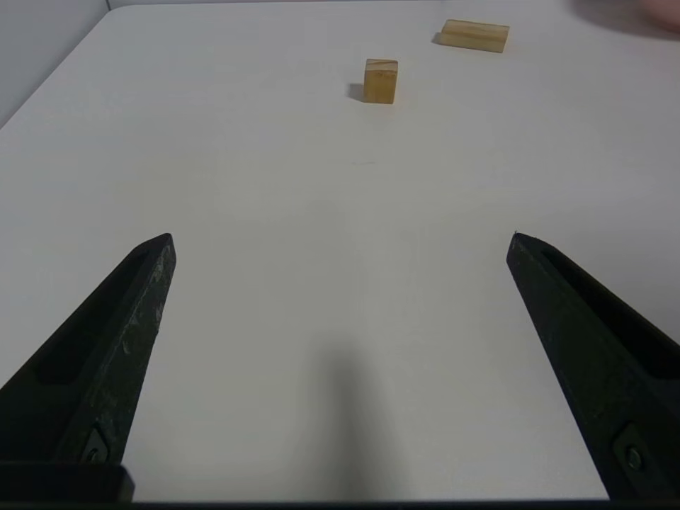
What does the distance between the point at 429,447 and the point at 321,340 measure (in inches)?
2.50

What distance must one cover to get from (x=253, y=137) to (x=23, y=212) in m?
0.158

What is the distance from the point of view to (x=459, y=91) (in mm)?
388

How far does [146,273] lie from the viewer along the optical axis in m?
0.100

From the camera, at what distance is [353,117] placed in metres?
0.352

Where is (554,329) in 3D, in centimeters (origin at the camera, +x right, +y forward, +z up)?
(4.7, 10.5, -1.7)

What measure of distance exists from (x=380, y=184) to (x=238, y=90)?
0.562ft

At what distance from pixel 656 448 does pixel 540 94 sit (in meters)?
0.368

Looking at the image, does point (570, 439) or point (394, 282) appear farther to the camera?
point (394, 282)

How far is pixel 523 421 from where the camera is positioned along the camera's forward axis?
185 millimetres

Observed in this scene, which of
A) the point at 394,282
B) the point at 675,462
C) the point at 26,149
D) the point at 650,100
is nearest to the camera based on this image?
the point at 675,462

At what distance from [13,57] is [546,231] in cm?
42.2

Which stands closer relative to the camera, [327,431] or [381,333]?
[327,431]

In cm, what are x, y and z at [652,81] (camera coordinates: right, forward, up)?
(26.6, 41.0, 14.8)

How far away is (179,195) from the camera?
0.917ft

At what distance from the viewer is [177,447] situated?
0.557 ft

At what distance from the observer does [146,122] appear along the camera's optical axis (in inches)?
13.48

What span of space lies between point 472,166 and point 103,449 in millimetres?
284

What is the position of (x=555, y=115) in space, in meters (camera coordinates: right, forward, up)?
(0.165, 0.363, 0.107)

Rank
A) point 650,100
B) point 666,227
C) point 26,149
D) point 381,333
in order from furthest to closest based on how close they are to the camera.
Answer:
point 650,100 → point 26,149 → point 666,227 → point 381,333

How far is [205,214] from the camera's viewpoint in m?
0.267

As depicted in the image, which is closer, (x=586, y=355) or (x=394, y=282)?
(x=586, y=355)

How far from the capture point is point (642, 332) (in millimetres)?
89
